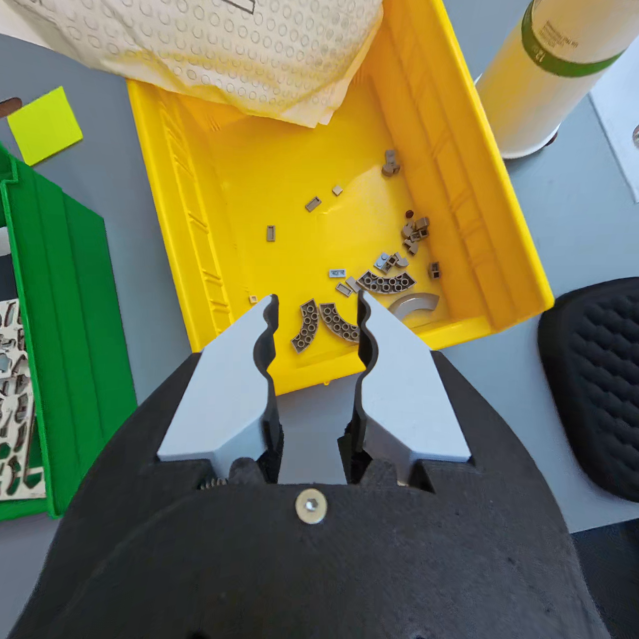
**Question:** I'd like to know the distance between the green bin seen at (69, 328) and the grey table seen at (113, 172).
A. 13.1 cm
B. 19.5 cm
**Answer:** B

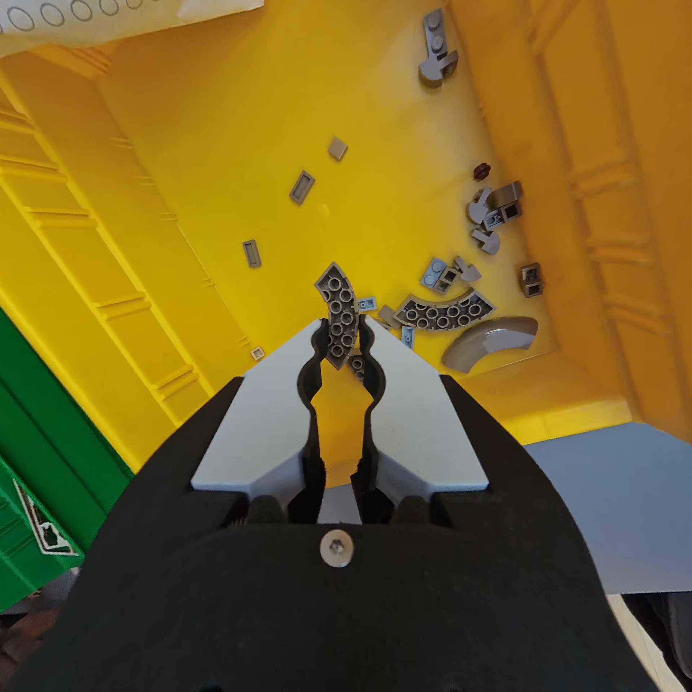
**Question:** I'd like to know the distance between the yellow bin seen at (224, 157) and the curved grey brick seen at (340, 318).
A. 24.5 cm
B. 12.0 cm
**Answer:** B

